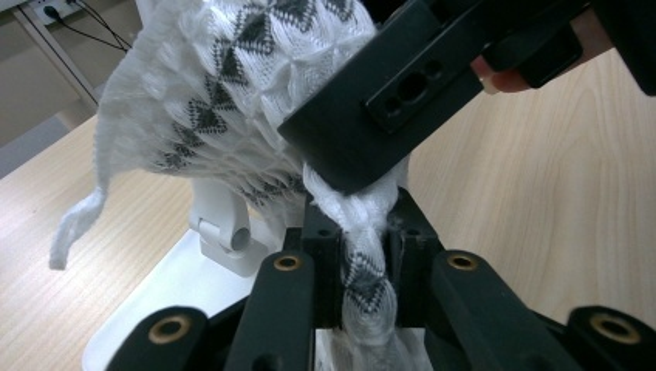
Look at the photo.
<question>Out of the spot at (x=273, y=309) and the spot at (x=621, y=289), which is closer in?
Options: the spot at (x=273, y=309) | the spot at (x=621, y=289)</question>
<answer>the spot at (x=273, y=309)</answer>
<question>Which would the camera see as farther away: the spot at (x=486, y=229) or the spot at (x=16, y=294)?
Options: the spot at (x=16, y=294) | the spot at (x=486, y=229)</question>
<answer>the spot at (x=16, y=294)</answer>
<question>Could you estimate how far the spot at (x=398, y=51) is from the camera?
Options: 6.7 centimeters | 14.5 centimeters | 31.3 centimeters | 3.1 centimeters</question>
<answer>6.7 centimeters</answer>
